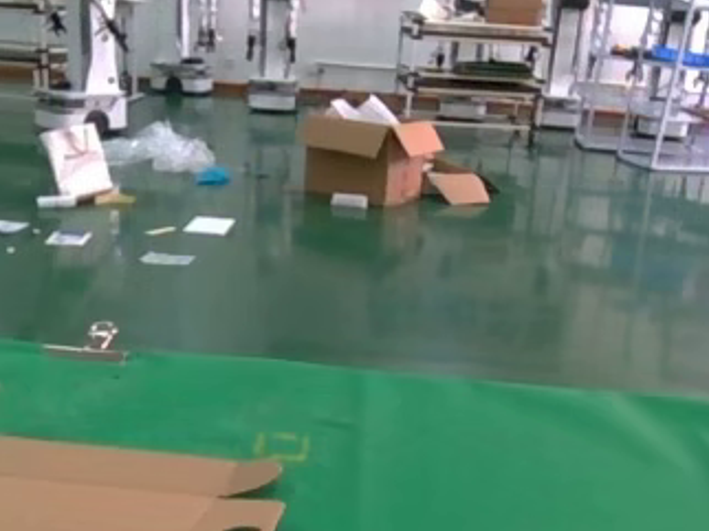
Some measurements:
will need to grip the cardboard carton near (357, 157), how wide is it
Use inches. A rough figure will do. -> Around 15 in
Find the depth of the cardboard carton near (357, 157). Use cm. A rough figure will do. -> Around 416 cm
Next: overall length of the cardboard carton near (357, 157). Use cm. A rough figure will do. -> Around 58 cm
